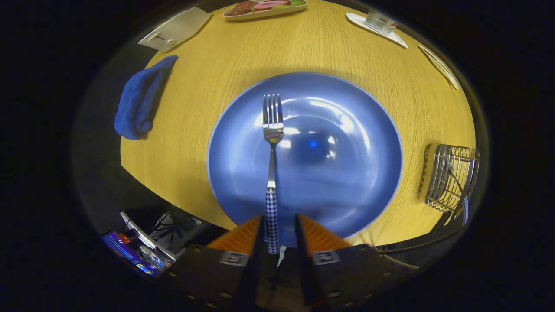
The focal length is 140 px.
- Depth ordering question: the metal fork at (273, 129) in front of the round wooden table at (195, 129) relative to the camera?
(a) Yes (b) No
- a
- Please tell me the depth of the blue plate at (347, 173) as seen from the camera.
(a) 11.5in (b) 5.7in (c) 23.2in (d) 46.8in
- b
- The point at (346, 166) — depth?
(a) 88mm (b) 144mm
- b
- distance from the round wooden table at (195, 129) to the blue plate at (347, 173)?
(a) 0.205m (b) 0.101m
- a
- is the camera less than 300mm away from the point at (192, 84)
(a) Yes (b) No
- a
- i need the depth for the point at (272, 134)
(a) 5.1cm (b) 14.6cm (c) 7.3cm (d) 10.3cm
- b
